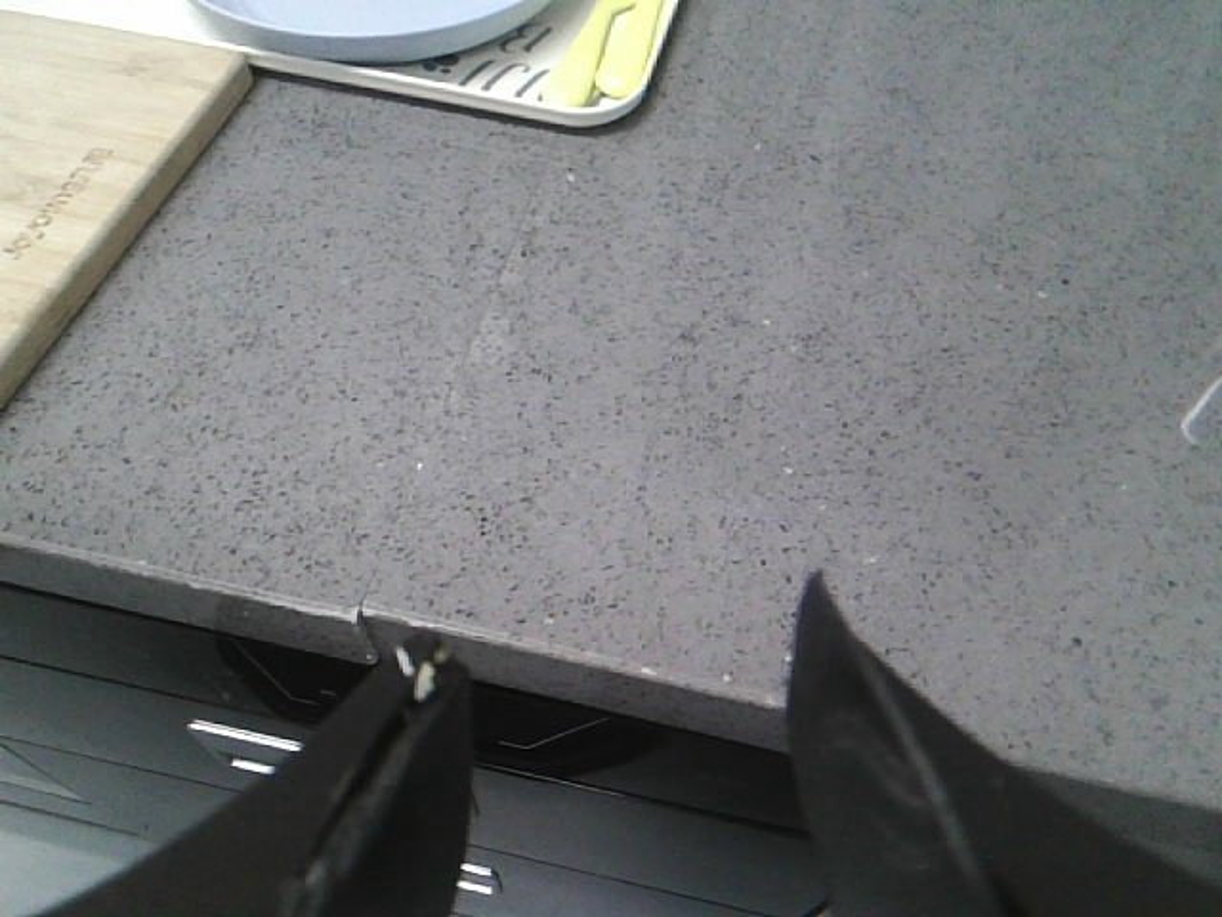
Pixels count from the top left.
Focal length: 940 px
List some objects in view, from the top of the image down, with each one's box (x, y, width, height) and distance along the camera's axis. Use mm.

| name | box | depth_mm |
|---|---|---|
| yellow plastic utensil | [540, 0, 94, 107] | 461 |
| yellow plastic utensil | [594, 0, 69, 99] | 479 |
| white dish rack | [0, 0, 680, 128] | 468 |
| wooden cutting board | [0, 11, 250, 398] | 425 |

